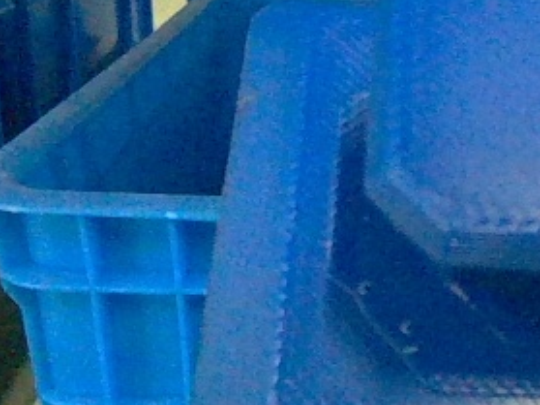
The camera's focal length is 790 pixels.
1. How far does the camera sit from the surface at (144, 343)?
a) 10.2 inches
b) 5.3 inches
a
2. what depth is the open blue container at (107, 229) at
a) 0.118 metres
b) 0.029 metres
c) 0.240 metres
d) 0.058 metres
c
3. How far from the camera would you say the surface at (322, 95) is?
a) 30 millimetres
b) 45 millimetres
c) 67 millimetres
c
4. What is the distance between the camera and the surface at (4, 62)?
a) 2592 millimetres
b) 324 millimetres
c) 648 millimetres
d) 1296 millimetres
c
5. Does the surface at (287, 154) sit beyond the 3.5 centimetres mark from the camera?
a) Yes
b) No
a
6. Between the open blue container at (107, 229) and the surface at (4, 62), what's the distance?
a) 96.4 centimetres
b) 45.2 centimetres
b
